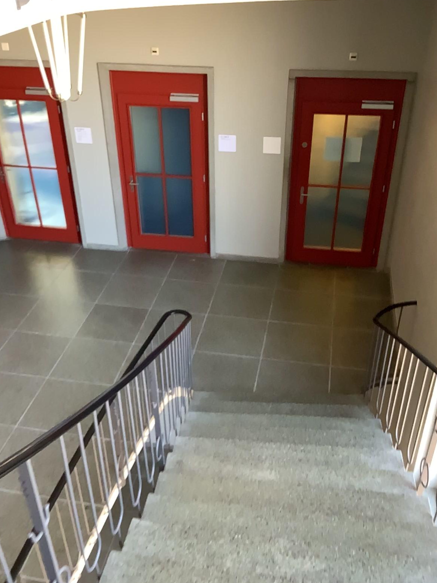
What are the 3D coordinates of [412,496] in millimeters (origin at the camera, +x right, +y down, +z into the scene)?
(1161, 1226, 3611)

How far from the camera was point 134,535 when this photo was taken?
305cm

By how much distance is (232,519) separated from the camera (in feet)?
10.7

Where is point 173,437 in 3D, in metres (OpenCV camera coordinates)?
(-0.31, 1.03, 4.24)

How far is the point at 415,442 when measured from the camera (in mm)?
4041

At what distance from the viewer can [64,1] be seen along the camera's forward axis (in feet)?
10.5

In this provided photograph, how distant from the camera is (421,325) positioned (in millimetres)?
4863

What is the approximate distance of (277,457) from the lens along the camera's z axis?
13.6 ft

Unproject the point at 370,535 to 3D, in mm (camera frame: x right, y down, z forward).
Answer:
(786, 1262, 3123)

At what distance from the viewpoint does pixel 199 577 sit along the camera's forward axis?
266 centimetres

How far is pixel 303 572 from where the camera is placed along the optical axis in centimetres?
275

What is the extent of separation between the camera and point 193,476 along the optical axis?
376 centimetres
